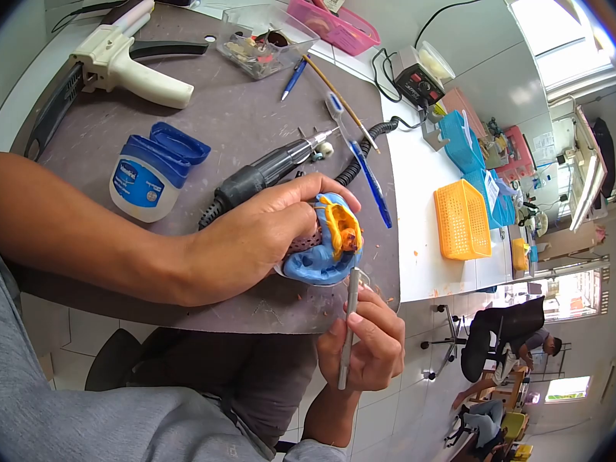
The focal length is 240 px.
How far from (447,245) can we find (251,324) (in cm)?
33.3

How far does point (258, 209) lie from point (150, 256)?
6.8 cm

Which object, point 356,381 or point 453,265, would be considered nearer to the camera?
point 356,381

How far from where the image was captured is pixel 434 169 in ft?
1.378

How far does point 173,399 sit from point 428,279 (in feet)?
1.288

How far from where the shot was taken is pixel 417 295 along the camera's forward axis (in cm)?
30.6

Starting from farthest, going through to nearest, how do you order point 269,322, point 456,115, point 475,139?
1. point 475,139
2. point 456,115
3. point 269,322

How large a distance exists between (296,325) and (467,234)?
0.303 metres

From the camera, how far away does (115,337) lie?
13.73 inches

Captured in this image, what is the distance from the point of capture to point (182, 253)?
115 mm

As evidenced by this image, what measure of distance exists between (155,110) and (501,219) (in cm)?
73.5

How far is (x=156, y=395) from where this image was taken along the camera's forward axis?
17.9 cm

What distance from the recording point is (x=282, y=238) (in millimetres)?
126

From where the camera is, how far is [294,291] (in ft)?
0.691

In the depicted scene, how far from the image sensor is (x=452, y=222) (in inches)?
13.65

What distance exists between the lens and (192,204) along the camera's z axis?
178mm

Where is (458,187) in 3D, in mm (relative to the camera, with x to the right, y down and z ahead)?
(257, -76, 340)

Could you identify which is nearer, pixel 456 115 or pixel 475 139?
pixel 456 115

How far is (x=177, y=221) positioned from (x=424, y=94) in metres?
0.525

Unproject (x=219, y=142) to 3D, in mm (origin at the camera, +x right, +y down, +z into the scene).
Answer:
(-82, -84, 202)

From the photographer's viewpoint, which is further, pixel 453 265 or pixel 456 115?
pixel 456 115

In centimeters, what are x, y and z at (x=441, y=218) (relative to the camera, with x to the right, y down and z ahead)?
(23.1, -2.4, 36.4)

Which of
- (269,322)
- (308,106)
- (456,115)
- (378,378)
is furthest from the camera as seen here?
(456,115)
